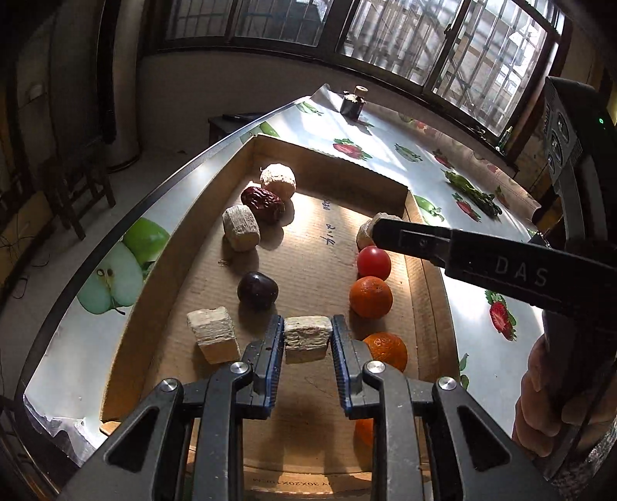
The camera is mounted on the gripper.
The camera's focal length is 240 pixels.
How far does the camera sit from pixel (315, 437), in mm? approximately 116mm
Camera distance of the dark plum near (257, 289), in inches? approximately 5.8in
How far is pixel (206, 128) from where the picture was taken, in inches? approximately 52.6in
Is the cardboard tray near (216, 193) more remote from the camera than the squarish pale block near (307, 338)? yes
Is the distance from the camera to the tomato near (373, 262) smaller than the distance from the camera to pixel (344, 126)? yes
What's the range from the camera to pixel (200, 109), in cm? approximately 122.8cm
